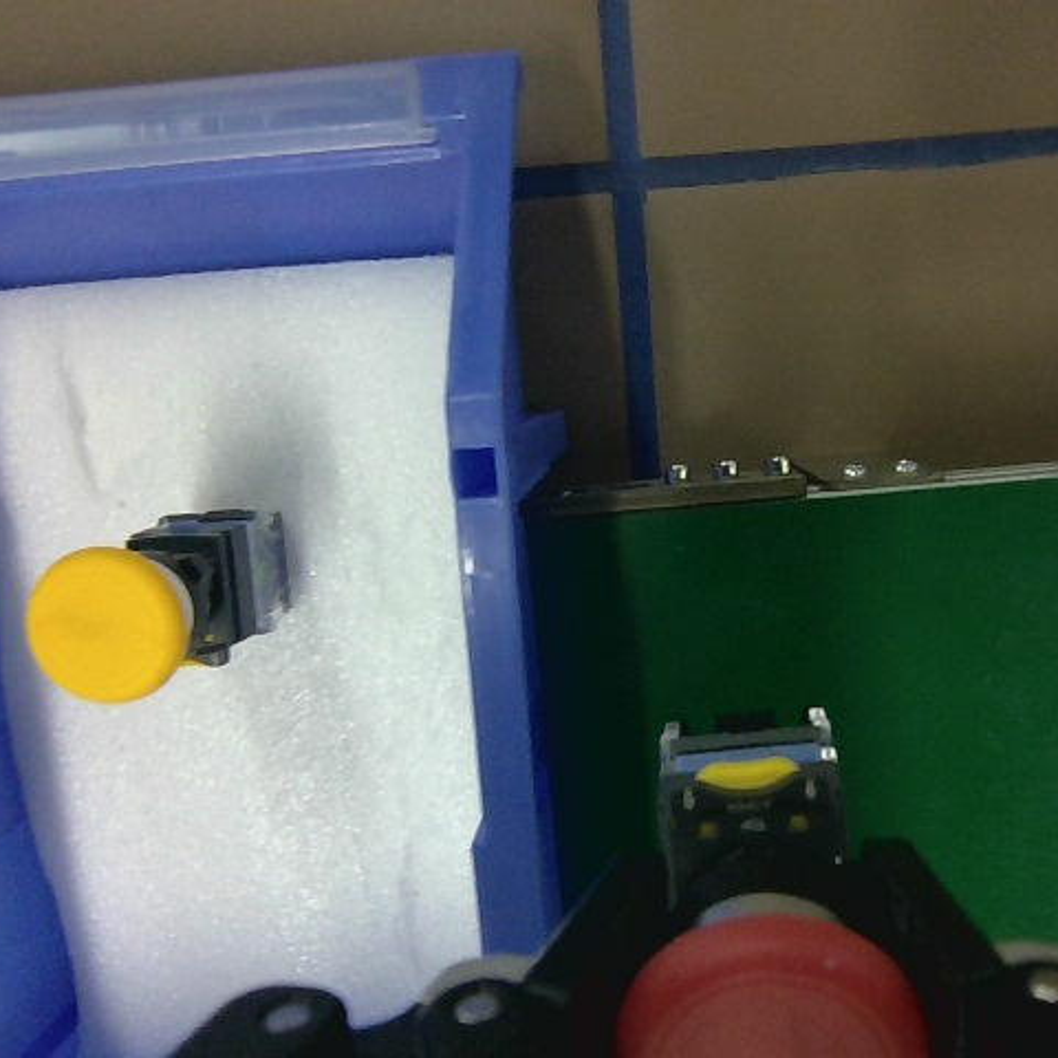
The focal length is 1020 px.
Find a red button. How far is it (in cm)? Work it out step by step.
Location: (781, 986)
Opposite edges: (631, 986), (911, 986)
Apparent size = 911 - 631 = 280 px
True size ≈ 3.4 cm
Distance = focal length · true size / apparent size = 1020 · 3.4 / 280 = 12.4 cm
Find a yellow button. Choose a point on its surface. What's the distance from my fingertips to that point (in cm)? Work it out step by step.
Where the fingertips would meet: at (755, 899), depth ≈ 16.0 cm
Yellow button: at (109, 611), depth ≈ 24.4 cm
Forward = object depth - fingertip depth = 24.4 - 16.0 = 8.4 cm
Right of the fingertips ≈ -14.8 cm
Down from the fingertips ≈ -3.9 cm
Straight-line distance = √(forward² + right² + down²) = √(8.4² + (-14.8)² + (-3.9)²) = 17.5 cm
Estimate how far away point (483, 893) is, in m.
0.226
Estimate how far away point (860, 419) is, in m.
0.349
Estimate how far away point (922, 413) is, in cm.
34.9
